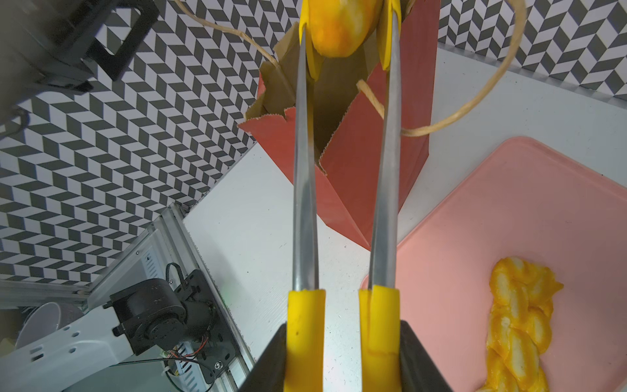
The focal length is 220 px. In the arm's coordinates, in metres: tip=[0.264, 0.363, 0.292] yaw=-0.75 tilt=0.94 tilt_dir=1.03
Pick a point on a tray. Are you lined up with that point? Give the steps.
Tray: at (509, 203)
Going straight down, the gripper lands at: (337, 329)
Offset right in the picture ≈ 0.216 m
Offset up in the picture ≈ 0.157 m
Picture right, in the arm's axes = (cos(yaw), sin(yaw)) = (cos(-0.75), sin(-0.75)) = (0.732, -0.682)
Picture up, in the arm's axes = (-sin(yaw), cos(yaw)) = (0.682, 0.732)
Move = offset right × picture right + offset up × picture up = 0.216 × (0.732, -0.682) + 0.157 × (0.682, 0.732) = (0.265, -0.032) m
New position = tip + move = (0.264, 0.363) + (0.265, -0.032) = (0.529, 0.331) m
Distance to move = √(0.265² + (-0.032)²) = 0.267 m
Lined up (within 0.02 m)? 0.267 ≥ 0.02, so no
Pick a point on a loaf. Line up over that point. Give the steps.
Loaf: at (516, 318)
Going straight down, the gripper lands at: (337, 329)
Offset right in the picture ≈ 0.174 m
Offset up in the picture ≈ 0.004 m
Picture right, in the arm's axes = (cos(yaw), sin(yaw)) = (cos(-0.75), sin(-0.75)) = (0.732, -0.682)
Picture up, in the arm's axes = (-sin(yaw), cos(yaw)) = (0.682, 0.732)
Move = offset right × picture right + offset up × picture up = 0.174 × (0.732, -0.682) + 0.004 × (0.682, 0.732) = (0.130, -0.116) m
New position = tip + move = (0.264, 0.363) + (0.130, -0.116) = (0.394, 0.247) m
Distance to move = √(0.130² + (-0.116)²) = 0.174 m
Lined up before moving (within 0.02 m)? 0.174 ≥ 0.02, so no
